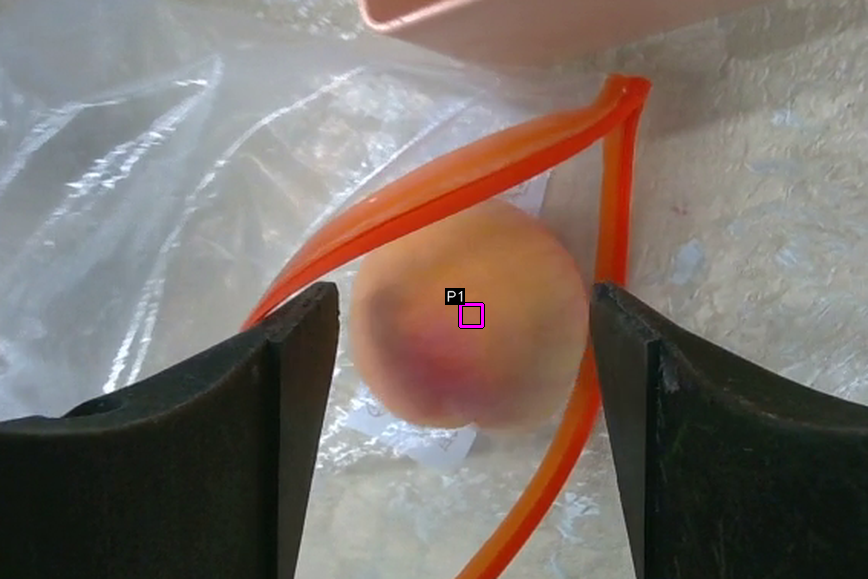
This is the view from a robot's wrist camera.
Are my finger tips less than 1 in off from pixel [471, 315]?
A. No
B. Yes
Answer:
B.
